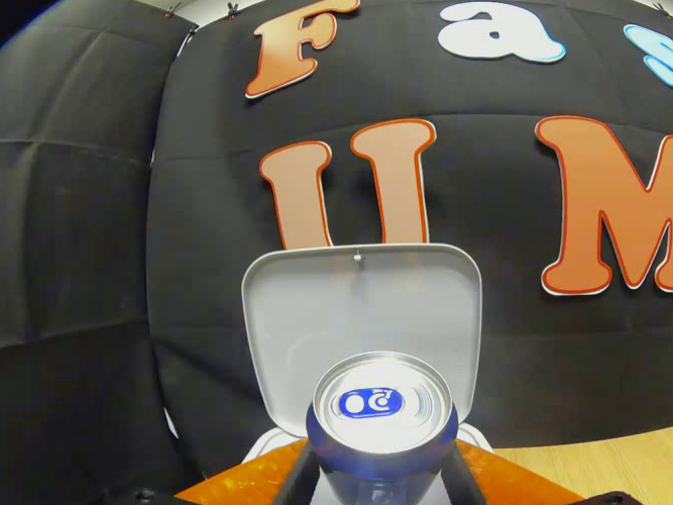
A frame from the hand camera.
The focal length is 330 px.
Is the blue pop can at (x=381, y=435) set back farther from the camera than the point at (x=357, y=345)? Return a boolean.

false

the depth at the point at (x=388, y=448)? In millimetres, please. Spell it out.

eighty-seven millimetres

Verify: the point at (x=117, y=256) has smaller depth from the camera than the point at (x=566, y=211). Return a boolean.

false

Given the point at (x=633, y=339) and the point at (x=192, y=200), return the one farther from the camera.

the point at (x=192, y=200)

what is distance of the point at (x=213, y=328) to the camera
In millimetres, please. Spell it out.

five hundred ninety-eight millimetres

